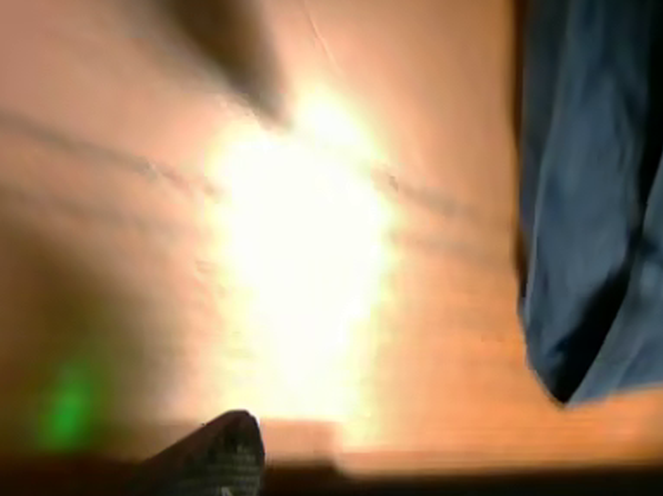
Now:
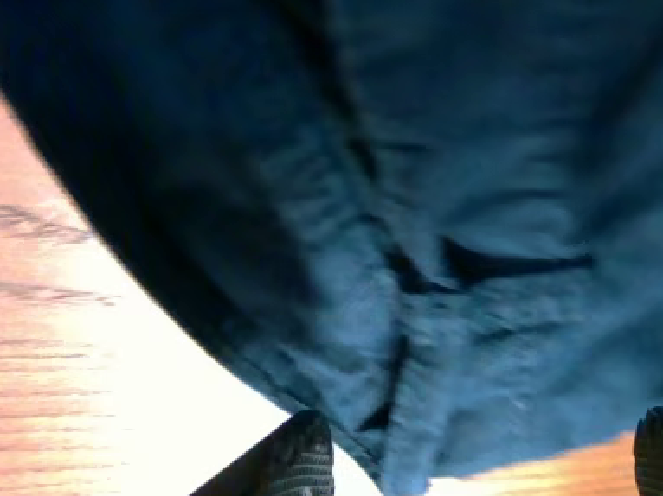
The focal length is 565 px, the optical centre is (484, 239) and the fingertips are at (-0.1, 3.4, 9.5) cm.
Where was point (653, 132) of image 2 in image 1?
out of view
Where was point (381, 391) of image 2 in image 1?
[579, 322]
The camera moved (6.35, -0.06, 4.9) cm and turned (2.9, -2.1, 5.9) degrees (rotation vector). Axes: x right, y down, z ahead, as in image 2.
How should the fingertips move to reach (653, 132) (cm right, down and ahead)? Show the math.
Match in image 1: out of view, so can't triangulate
Depth by eye: about 12.3 cm
Right of the camera = (x - centre x) * depth / focal length = (653 - 484) * 12.3 / 565 = 3.7 cm
Down from the camera = (y - centre y) * depth / focal length = (132 - 239) * 12.3 / 565 = -2.3 cm
Offset = (right, down, depth) - fingertips = (3.7, -2.3, 12.3) - (-0.1, 3.4, 9.5) = (3.8, -5.7, 2.8) cm
Would closing now pinch that exact spot? no
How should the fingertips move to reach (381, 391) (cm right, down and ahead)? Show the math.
Match in image 1: (579, 322)
Lens distortion: small
With the camera's turn undone = (579, 322) rotated by (-2.9, 2.1, -5.9) degrees = (611, 341)
Shift in x = 611 - 381 = 230 px
Pixels from centre = 611 - 484 = 127 px
Depth = (focal length * move right - pixels from centre * move ahead) / shift = (565 * 6.35 - 127 * 4.9) / 230 = (3587.75 - 622.3) / 230 = 2965.45 / 230 = 12.9 cm
Right of the camera = (x - centre x) * depth / focal length = (381 - 484) * 12.9 / 565 = -2.4 cm
Down from the camera = (y - centre y) * depth / focal length = (391 - 239) * 12.9 / 565 = 3.5 cm
Offset = (right, down, depth) - fingertips = (-2.4, 3.5, 12.9) - (-0.1, 3.4, 9.5) = (-2.3, 0.1, 3.4) cm
Would closing now pinch that exact spot? no
